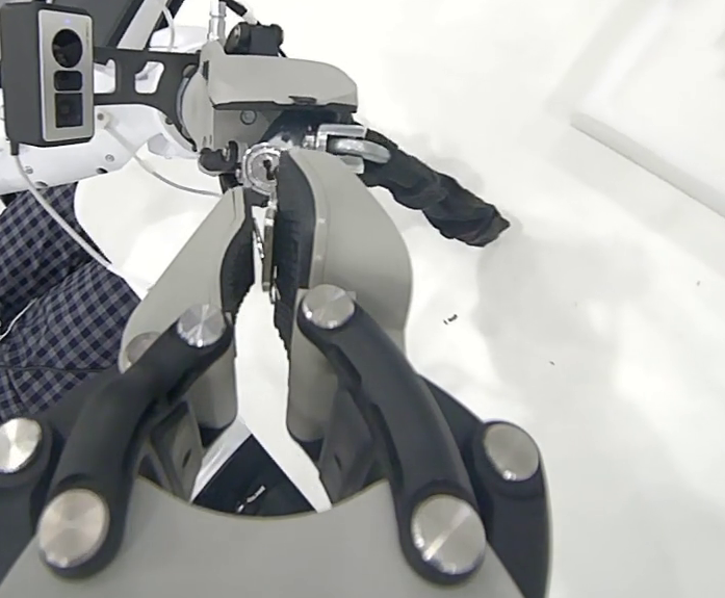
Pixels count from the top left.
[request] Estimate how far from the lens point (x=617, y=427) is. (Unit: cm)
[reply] ~40.0 cm
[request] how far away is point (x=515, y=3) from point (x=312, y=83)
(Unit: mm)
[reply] ~320 mm
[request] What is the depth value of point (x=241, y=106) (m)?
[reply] ~0.180 m
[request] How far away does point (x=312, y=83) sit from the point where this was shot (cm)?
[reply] ~18.6 cm
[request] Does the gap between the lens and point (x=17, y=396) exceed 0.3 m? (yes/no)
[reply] yes
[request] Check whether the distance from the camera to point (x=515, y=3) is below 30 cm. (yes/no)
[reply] no
